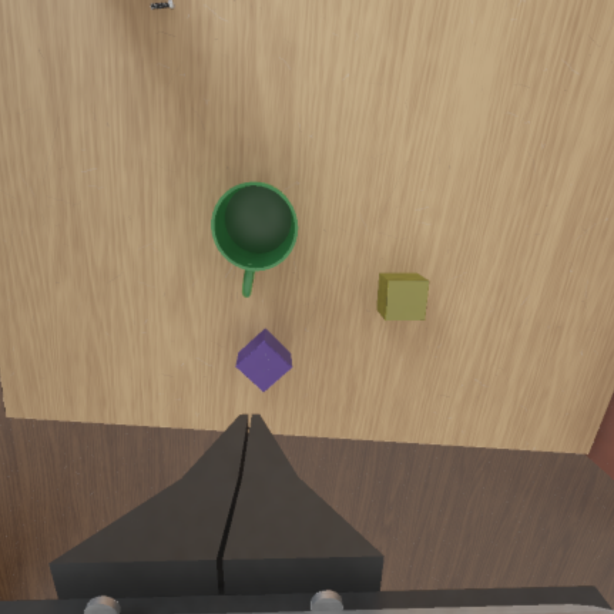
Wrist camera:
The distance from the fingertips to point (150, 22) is 44.9 centimetres.
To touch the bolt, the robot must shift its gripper 9.8 centimetres to the left, 22.0 centimetres up and 37.7 centimetres forward.
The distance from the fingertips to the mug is 37.6 centimetres.
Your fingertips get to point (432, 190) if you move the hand 18.0 centimetres to the right, 5.6 centimetres up and 38.4 centimetres forward.
